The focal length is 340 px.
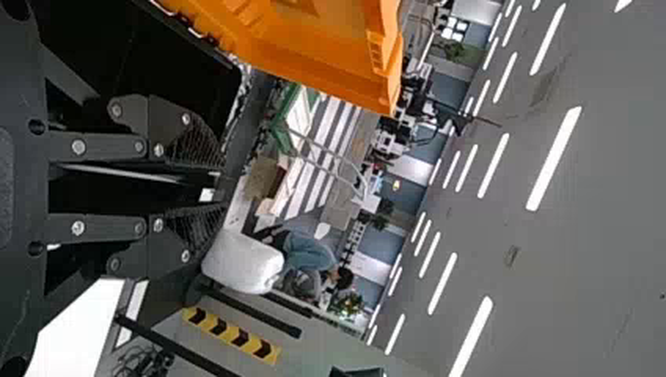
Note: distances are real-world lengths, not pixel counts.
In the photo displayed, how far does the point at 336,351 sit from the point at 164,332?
51.63 inches

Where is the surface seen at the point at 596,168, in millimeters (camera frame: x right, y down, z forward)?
(2422, -167, 3108)

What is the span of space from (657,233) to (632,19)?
277.8cm

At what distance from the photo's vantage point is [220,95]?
387mm

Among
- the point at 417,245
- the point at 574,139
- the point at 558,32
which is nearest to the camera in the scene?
the point at 574,139

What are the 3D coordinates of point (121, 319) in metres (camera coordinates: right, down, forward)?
(-1.127, 0.709, 1.800)

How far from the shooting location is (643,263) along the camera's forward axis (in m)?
2.144

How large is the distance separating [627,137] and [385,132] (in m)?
6.542

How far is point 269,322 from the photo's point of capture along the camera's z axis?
8.082ft

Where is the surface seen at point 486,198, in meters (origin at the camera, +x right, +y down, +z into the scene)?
(2.735, 0.210, 6.075)

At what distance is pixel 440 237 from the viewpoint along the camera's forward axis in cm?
850.5

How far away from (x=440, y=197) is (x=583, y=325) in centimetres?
858.9

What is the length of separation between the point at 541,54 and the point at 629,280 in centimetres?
528.0

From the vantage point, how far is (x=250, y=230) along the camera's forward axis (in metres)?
3.327

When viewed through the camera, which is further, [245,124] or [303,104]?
[303,104]

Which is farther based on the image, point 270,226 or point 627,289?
point 270,226

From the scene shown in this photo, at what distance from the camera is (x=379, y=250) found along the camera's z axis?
1308.7 centimetres

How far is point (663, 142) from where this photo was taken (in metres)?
2.416

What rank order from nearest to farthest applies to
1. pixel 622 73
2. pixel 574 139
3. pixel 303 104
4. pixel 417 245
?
pixel 303 104 → pixel 622 73 → pixel 574 139 → pixel 417 245

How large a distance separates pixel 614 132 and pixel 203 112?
3.812 m

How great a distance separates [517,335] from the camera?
3.223 metres

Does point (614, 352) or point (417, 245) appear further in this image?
point (417, 245)

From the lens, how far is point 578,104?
13.003 ft
